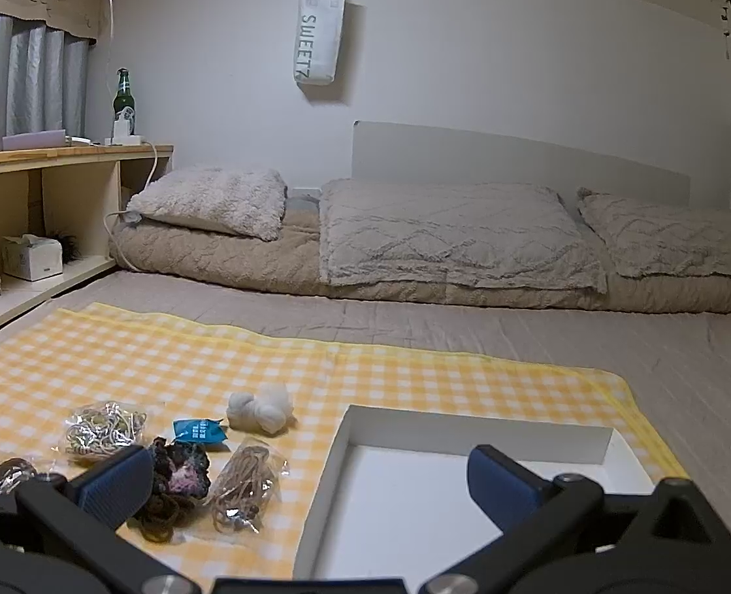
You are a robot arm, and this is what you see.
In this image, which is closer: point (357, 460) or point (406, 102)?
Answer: point (357, 460)
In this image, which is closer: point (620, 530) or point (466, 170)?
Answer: point (620, 530)
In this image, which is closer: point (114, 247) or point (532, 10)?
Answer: point (114, 247)
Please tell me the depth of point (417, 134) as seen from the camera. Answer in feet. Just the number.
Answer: 4.4
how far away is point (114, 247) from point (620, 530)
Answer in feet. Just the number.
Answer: 3.9
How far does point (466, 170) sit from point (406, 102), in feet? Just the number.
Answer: 0.9
